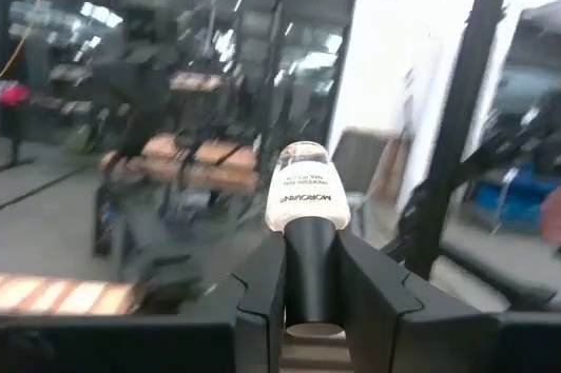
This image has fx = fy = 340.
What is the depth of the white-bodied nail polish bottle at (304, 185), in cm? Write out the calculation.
True size ≈ 2.6 cm
Edge pixels: (269, 186), (342, 185)
Size in the image = √((342 − 269)² + (186 − 185)²) = 73 px
Distance = focal length × true size / size in the image = 340 × 2.6 / 73 = 12.1 cm
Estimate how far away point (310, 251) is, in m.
0.100
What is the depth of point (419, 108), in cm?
454.3
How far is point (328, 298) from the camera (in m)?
0.092
